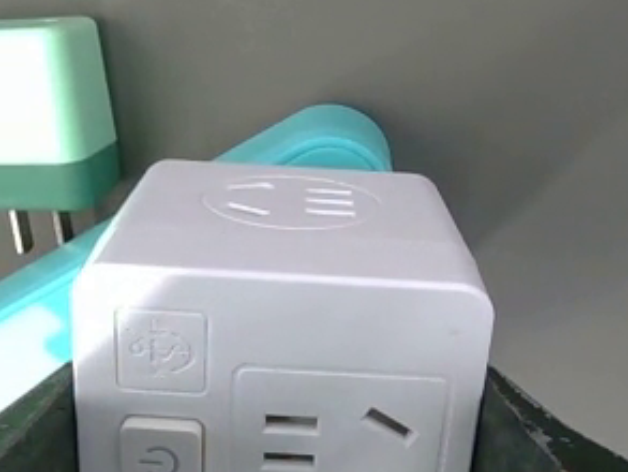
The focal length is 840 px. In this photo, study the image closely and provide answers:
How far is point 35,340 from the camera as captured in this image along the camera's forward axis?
0.20 meters

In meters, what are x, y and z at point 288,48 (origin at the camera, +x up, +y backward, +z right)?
(0.046, -0.209, -0.006)

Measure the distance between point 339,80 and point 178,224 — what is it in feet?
0.30

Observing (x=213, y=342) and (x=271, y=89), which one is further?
(x=271, y=89)

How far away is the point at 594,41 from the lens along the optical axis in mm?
194

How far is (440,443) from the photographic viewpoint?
0.390 ft

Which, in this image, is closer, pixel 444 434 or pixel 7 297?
pixel 444 434

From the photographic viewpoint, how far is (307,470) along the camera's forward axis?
0.391ft

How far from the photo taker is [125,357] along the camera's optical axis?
4.52 inches

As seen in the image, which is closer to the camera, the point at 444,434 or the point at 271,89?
the point at 444,434

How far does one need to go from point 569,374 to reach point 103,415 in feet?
0.47

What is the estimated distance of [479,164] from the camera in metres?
0.21

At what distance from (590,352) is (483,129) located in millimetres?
65

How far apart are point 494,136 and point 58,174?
0.348ft

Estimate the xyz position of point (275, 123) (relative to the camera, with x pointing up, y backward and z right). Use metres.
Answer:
(0.028, -0.215, -0.010)

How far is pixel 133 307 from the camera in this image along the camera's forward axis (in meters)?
0.11

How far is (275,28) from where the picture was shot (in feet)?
0.68

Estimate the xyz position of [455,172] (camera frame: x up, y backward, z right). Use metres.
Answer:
(0.016, -0.210, 0.035)

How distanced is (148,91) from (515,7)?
9.4 cm

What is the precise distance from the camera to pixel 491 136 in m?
0.20
